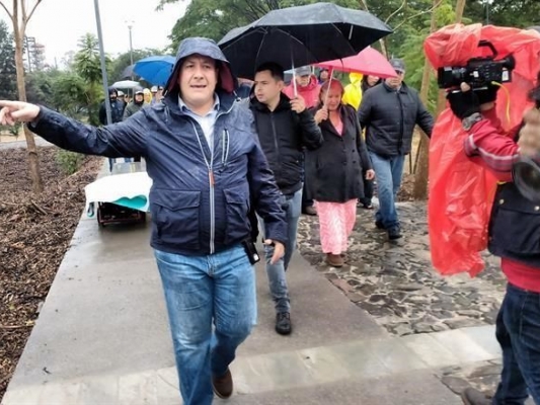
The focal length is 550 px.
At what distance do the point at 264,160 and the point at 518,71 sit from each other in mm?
1284

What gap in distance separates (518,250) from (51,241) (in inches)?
224

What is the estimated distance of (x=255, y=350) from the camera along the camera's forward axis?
3656 millimetres

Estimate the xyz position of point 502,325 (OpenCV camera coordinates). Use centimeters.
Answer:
(106, 56, 254)

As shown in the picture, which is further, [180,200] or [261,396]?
[261,396]

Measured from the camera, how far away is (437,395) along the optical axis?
10.2 feet

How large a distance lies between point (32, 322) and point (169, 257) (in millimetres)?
2284

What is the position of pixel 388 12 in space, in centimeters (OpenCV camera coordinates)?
(447, -716, 2086)

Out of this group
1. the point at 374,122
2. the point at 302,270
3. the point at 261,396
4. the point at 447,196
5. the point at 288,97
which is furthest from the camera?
the point at 374,122

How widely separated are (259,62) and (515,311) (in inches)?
109

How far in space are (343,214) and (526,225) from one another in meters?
3.15

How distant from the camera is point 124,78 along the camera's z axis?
55.2 ft

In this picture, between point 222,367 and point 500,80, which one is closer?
point 500,80

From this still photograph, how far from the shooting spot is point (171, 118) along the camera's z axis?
8.66 ft

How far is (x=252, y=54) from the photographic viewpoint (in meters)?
4.37

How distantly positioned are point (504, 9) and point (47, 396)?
19.8 metres

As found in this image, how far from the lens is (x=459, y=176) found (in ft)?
8.31

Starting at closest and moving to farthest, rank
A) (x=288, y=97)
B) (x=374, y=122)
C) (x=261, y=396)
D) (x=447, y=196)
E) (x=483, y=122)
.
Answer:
(x=483, y=122) < (x=447, y=196) < (x=261, y=396) < (x=288, y=97) < (x=374, y=122)

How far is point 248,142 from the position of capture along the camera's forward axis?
110 inches

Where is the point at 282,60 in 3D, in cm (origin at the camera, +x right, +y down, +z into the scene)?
(10, -116, 450)

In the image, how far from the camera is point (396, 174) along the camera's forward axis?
6.36 m

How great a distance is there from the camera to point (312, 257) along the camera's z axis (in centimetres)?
561
